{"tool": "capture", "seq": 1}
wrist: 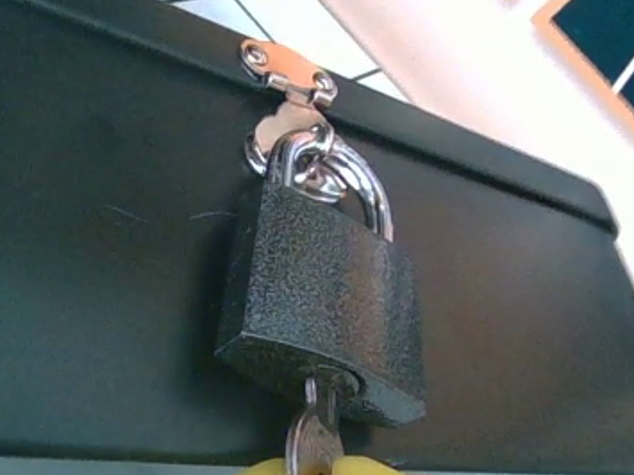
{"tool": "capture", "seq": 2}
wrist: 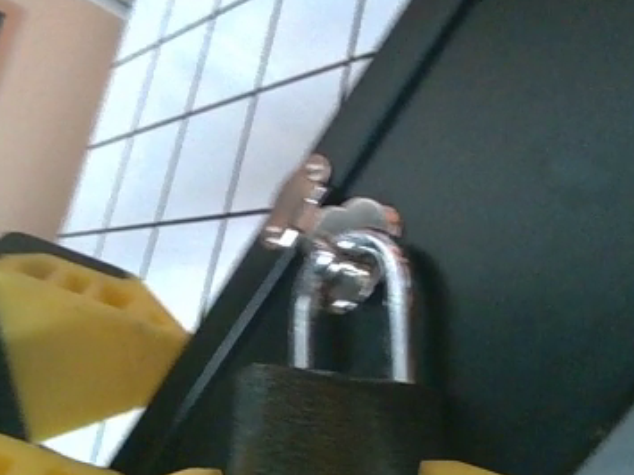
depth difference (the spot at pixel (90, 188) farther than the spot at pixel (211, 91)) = 12.9 cm
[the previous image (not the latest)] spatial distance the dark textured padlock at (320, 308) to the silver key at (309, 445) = 1.9 cm
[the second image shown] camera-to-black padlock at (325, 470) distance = 9.6 cm
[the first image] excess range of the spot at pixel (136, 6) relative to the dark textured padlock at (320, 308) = 2.9 cm
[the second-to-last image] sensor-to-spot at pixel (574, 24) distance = 53.3 cm
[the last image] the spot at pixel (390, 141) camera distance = 13.4 cm
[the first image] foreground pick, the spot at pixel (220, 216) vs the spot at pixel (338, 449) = the spot at pixel (338, 449)
